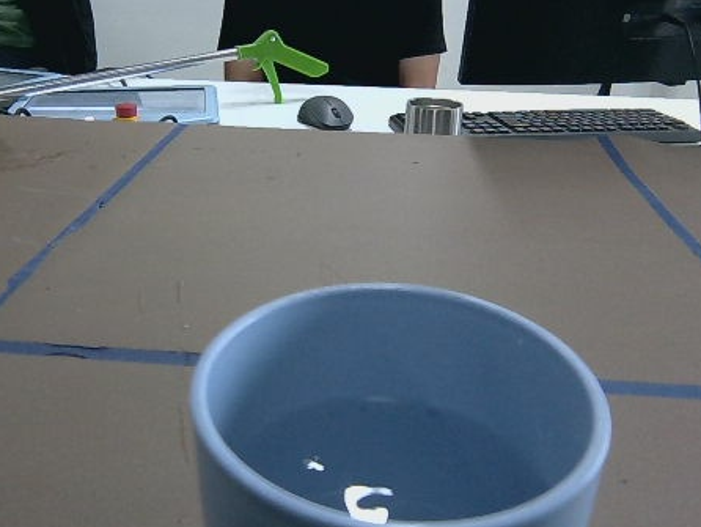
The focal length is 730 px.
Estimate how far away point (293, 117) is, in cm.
115.9
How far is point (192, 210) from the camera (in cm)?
50.8
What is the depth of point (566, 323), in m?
0.374
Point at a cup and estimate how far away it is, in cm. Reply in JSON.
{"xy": [401, 434], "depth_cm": 18.1}
